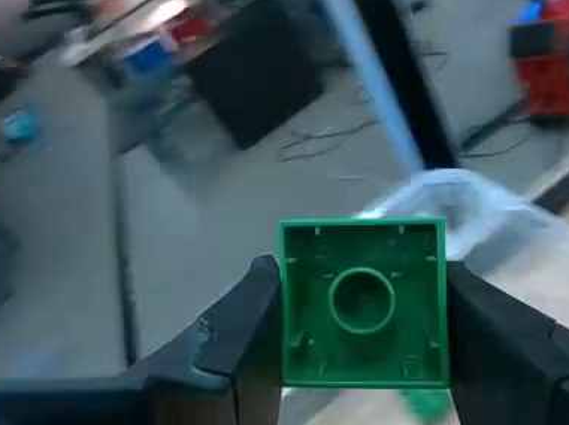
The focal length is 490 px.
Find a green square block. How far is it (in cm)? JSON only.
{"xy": [363, 303], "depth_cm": 9.6}
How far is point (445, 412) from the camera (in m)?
0.341
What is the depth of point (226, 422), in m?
0.056
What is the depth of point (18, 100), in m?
3.902
